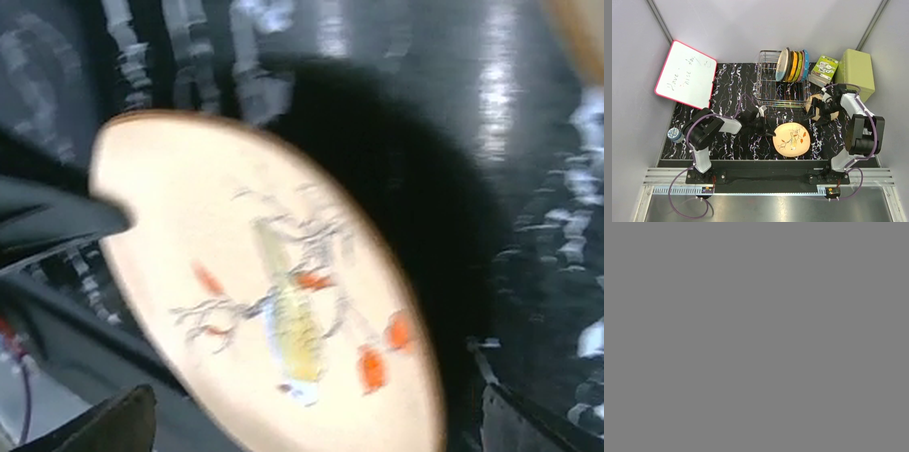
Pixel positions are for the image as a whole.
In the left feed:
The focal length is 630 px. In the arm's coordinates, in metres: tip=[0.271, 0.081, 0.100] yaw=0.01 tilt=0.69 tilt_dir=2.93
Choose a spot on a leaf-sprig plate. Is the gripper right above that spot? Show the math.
Leaf-sprig plate: at (287, 311)
Where the gripper would land: (492, 230)
Gap right in the picture ≈ -0.075 m
Gap up in the picture ≈ -0.062 m
Picture right, in the arm's axes = (cos(yaw), sin(yaw)) = (cos(0.01), sin(0.01)) = (1.000, 0.010)
Picture up, in the arm's axes = (-sin(yaw), cos(yaw)) = (-0.010, 1.000)
Move = gap right × picture right + gap up × picture up = -0.075 × (1.000, 0.010) + (-0.062) × (-0.010, 1.000) = (-0.074, -0.063) m
Goal = tip + move = (0.271, 0.081) + (-0.074, -0.063) = (0.197, 0.018) m
Distance to move = √((-0.074)² + (-0.063)²) = 0.097 m
Lined up (within 0.02 m)? 0.097 ≥ 0.02, so no
